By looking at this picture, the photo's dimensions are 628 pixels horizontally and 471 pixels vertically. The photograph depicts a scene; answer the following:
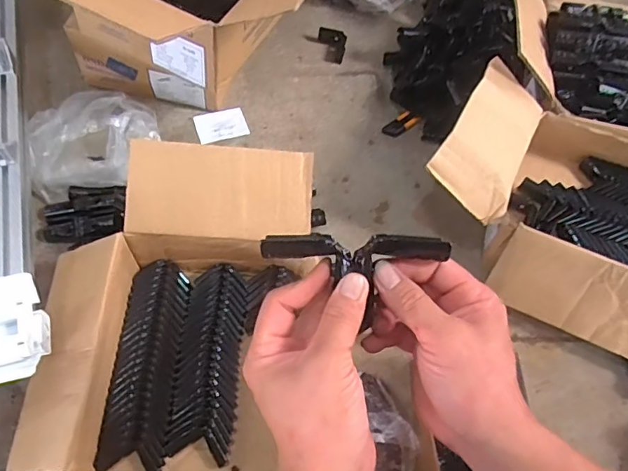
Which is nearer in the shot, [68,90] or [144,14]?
[144,14]

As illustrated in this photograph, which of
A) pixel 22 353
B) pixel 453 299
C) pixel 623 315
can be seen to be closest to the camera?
pixel 453 299

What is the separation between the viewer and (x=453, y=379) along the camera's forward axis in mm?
306

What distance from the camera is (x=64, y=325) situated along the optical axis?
661mm

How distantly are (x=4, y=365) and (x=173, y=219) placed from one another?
0.27 meters

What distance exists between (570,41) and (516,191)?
294 mm

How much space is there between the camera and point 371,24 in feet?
3.83

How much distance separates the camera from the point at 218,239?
715 mm

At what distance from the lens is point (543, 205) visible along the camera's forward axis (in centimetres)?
87.2

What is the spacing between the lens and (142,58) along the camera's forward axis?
34.23 inches

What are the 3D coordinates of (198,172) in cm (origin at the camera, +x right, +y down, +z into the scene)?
(-16.7, -9.0, 70.8)

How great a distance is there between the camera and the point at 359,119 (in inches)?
40.14

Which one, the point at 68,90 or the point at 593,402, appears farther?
the point at 68,90

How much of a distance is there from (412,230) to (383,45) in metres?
0.47

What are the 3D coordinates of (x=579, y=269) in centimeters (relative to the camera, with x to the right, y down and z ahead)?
(40.1, 5.1, 76.4)

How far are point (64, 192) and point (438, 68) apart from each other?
77.7 cm

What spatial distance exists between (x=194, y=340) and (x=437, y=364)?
491 millimetres

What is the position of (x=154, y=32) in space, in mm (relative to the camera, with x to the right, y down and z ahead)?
(-210, -267, 648)

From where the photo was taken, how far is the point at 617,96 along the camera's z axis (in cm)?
88.5

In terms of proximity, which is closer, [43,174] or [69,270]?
[69,270]

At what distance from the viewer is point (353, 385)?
11.88 inches

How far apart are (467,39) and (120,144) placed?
29.14 inches

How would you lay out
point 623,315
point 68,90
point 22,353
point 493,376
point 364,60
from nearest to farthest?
1. point 493,376
2. point 22,353
3. point 623,315
4. point 68,90
5. point 364,60
